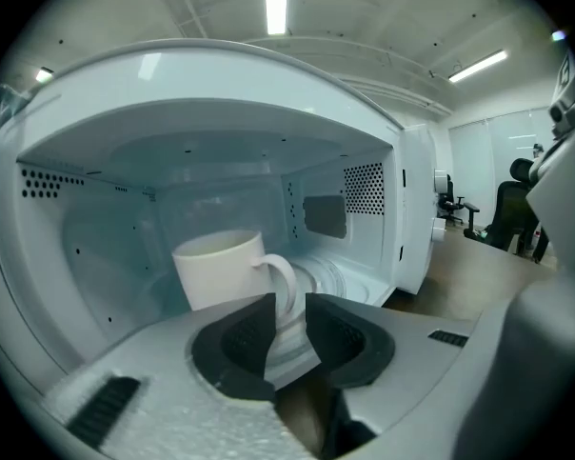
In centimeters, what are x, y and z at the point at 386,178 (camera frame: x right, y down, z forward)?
(11.5, -5.9, 14.0)

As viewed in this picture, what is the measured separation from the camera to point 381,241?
16.9 cm

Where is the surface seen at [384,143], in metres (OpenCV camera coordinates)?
(0.100, -0.089, 0.117)

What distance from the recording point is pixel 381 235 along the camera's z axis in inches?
6.60

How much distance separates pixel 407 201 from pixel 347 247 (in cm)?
11.1

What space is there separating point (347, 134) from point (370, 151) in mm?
70

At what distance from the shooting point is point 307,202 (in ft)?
0.910

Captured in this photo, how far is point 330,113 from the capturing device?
75 mm

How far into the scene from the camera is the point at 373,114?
3.76 inches

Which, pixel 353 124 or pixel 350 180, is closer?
pixel 353 124

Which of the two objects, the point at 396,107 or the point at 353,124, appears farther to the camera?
the point at 396,107

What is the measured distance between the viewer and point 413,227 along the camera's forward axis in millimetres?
156

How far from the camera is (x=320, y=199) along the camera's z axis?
24.7 cm

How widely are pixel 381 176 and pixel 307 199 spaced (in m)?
0.151

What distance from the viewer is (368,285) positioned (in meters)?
0.184

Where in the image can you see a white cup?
(224, 267)

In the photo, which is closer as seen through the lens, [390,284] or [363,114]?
[363,114]

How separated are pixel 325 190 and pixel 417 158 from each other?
0.472ft
